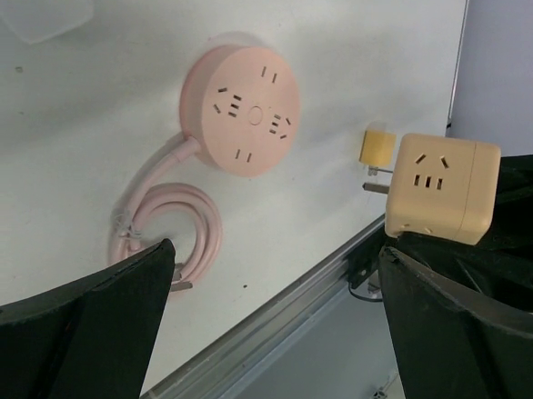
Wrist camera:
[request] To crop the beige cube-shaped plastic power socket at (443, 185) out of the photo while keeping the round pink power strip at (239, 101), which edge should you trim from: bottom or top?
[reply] Bottom.
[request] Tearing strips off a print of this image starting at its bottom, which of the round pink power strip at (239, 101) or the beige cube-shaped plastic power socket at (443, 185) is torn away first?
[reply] The beige cube-shaped plastic power socket.
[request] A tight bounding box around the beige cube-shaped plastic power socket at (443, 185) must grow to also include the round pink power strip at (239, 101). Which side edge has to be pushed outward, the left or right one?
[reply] Left.
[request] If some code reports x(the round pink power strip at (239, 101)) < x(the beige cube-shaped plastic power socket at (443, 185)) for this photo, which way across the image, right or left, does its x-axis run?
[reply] Right.
